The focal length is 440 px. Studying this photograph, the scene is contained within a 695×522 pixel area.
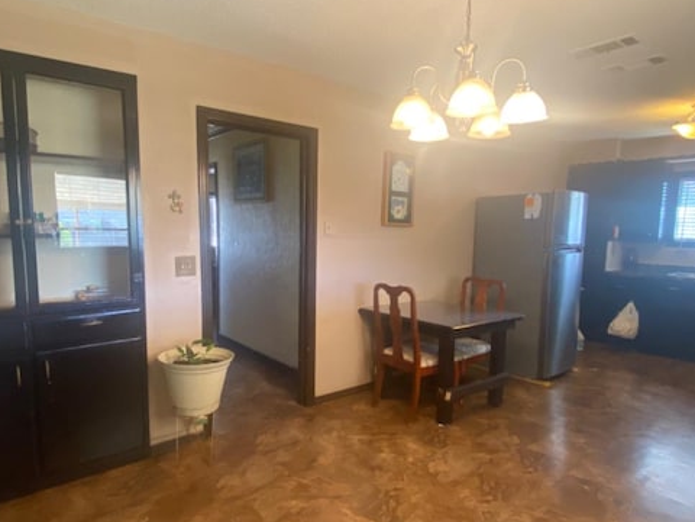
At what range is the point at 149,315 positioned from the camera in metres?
2.51

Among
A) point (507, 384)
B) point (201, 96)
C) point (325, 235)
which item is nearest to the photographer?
point (201, 96)

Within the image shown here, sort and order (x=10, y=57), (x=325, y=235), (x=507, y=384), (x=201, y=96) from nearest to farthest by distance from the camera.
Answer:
(x=10, y=57) → (x=201, y=96) → (x=325, y=235) → (x=507, y=384)

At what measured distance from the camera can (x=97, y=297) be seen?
231cm

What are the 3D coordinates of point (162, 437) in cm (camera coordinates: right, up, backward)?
(-113, -108, -259)

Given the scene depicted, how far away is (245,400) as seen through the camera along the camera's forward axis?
339 cm

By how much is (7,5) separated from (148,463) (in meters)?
2.45

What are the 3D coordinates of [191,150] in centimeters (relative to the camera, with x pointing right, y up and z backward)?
(-94, 66, -263)

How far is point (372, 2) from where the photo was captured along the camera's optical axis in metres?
2.16

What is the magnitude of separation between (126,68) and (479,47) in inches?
78.3

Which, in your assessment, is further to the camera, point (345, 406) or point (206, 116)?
point (345, 406)

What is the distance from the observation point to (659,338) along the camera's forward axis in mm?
5052

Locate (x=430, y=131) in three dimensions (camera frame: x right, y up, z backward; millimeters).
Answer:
(393, 621, -2221)

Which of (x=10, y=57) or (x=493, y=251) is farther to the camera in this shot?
(x=493, y=251)

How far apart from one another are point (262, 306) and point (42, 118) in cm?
243

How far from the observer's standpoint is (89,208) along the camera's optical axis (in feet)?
7.72

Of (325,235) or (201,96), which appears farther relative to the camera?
(325,235)

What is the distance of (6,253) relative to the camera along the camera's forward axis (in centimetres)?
214

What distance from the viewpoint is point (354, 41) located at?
8.55 ft

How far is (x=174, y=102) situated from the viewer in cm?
255

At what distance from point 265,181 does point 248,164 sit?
0.38 metres

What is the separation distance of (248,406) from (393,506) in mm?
1492

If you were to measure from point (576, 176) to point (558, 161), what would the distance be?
299 mm
